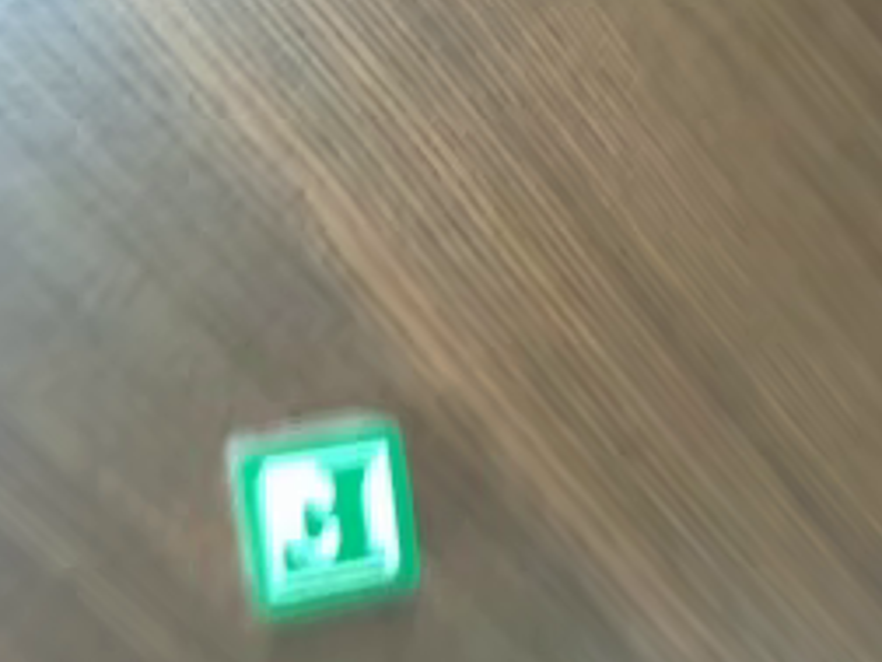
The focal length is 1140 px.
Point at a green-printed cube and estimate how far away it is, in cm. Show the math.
Position in the image: (320, 474)
Endpoints: (238, 530), (410, 501)
Size in pixels = √((410 - 238)² + (530 - 501)²) = 174 px
Physical size ≈ 3.0 cm
Distance = focal length × physical size / size in pixels = 1140 × 3.0 / 174 = 19.7 cm
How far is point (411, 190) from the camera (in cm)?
23.2
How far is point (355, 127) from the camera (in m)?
0.229
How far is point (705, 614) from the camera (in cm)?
25.0
